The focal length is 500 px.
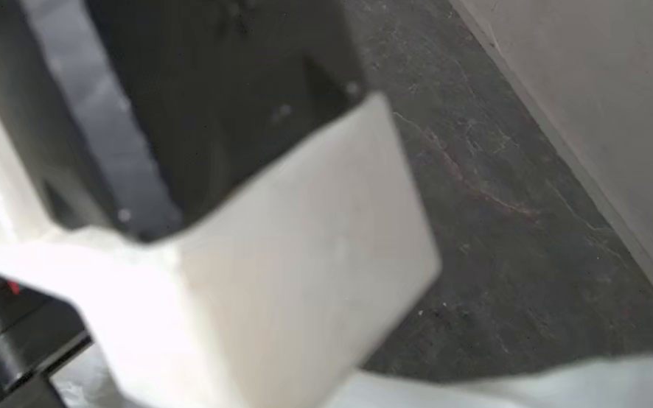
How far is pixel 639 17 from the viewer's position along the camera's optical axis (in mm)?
528

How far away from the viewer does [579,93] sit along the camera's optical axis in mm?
596

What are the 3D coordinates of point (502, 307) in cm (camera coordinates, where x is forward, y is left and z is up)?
(50.6, -14.3, -8.2)

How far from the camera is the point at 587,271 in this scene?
545mm

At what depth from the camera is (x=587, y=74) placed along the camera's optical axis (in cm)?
58.5

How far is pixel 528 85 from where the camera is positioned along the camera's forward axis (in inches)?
25.02

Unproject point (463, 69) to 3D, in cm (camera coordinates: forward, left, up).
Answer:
(63.0, -14.7, 14.7)

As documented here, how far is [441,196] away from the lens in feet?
1.787

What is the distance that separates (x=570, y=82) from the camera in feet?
1.977

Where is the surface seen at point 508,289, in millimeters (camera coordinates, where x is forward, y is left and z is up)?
(516, -151, -68)

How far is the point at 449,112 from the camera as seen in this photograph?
1.958 ft

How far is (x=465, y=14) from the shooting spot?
67.3 centimetres
